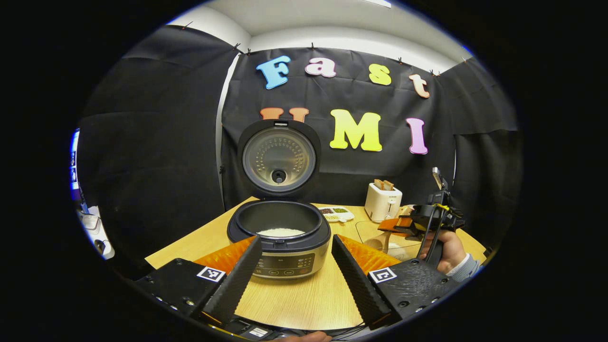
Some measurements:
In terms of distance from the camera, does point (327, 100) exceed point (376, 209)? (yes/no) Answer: Yes.
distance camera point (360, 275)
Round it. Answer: 7 cm.
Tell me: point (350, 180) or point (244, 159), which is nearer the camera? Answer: Point (244, 159).
